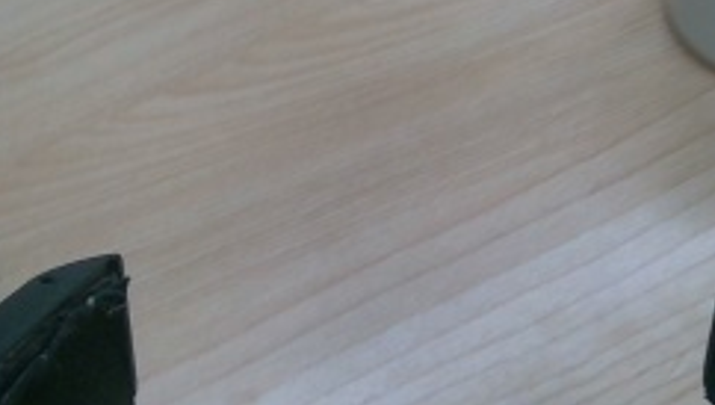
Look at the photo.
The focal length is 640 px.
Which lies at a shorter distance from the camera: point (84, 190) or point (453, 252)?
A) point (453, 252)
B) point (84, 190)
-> A
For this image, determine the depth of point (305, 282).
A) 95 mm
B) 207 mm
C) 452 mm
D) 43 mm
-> B
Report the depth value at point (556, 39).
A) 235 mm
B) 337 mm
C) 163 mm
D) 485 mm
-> A
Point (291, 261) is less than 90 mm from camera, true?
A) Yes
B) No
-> B
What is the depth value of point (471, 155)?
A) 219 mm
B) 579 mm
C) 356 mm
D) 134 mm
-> A
